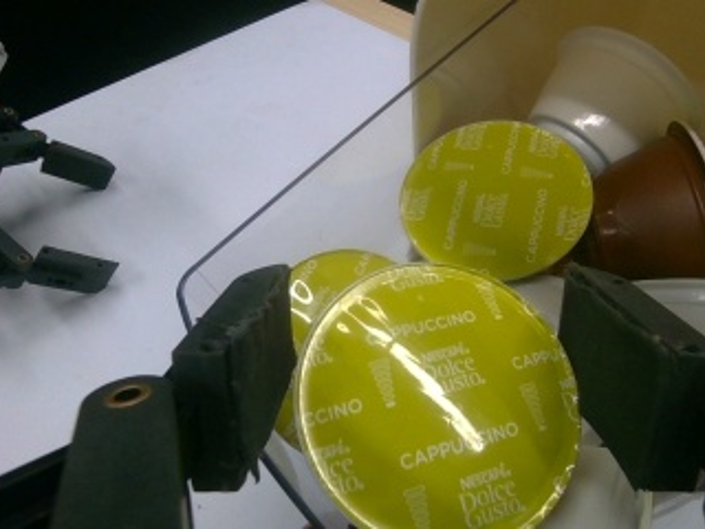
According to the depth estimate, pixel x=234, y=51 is 467 mm from the camera.
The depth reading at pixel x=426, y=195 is 133 mm.
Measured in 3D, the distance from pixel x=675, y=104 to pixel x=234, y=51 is 426 mm.
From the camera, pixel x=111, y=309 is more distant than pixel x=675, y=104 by 160 mm.
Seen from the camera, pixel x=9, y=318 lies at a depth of 289 mm.
